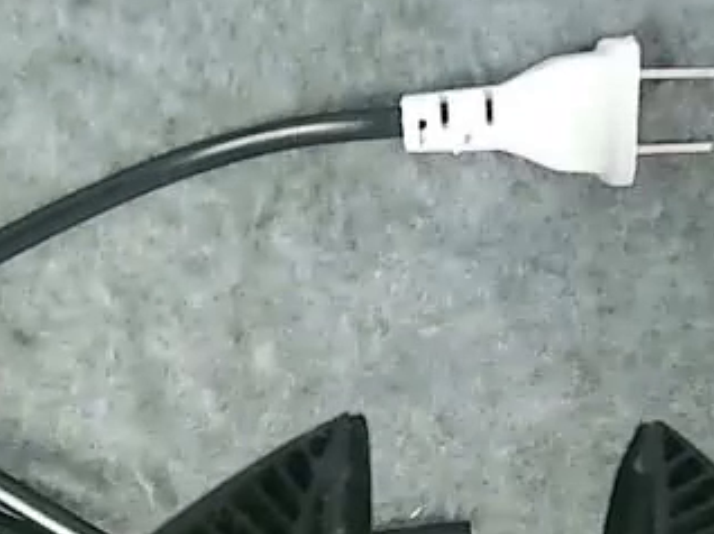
the white two-prong plug near (562, 115) distance to camera (inches)	6.6
depth of the surface at (203, 39) (inches)	7.0
camera range to the surface at (122, 263) (inches)	7.4
depth of the surface at (23, 19) (inches)	7.0
estimated depth of the surface at (483, 169) (inches)	7.2
